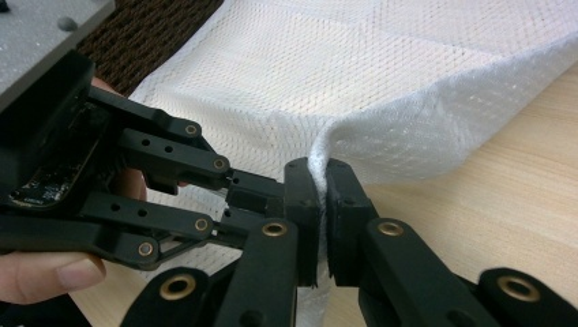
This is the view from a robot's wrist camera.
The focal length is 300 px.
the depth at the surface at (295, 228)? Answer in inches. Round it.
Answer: 3
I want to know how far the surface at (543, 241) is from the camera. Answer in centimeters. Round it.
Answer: 15
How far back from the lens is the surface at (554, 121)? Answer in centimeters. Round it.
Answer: 18
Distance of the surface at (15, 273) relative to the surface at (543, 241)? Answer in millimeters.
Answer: 241
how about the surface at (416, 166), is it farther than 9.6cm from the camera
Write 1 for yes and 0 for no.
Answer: 1
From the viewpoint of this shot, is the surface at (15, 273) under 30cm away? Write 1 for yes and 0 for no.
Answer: 1
